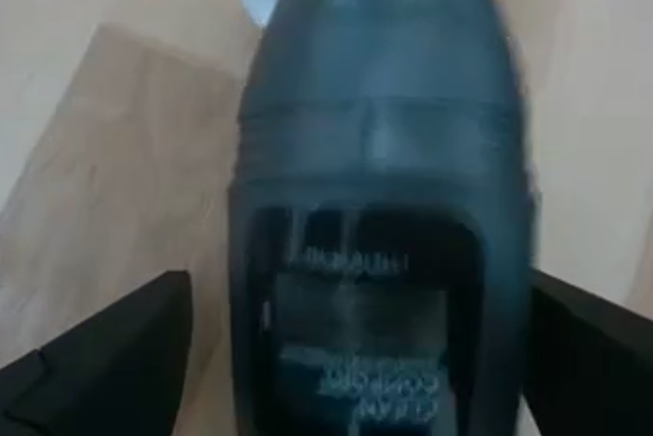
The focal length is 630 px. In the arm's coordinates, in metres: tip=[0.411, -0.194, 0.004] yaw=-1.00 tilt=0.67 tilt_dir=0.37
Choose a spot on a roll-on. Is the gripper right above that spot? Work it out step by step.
Roll-on: at (380, 188)
Going straight down, the gripper lands at: (354, 284)
Gap right in the picture ≈ -0.005 m, after correcting for the viewing angle (in raw pixels, the point is right of the landing spot)
Gap up in the picture ≈ 0.007 m
Picture right, in the arm's axes = (cos(yaw), sin(yaw)) = (cos(-1.00), sin(-1.00)) = (0.540, -0.841)
Picture up, in the arm's axes = (-sin(yaw), cos(yaw)) = (0.841, 0.540)
Move = gap right * picture right + gap up * picture up = -0.005 * (0.540, -0.841) + 0.007 * (0.841, 0.540) = (0.003, 0.008) m
New position = tip + move = (0.411, -0.194) + (0.003, 0.008) = (0.414, -0.186) m
Distance to move = sqrt(0.003^2 + 0.008^2) = 0.009 m
Lined up (within 0.02 m)? 0.009 < 0.02, so yes
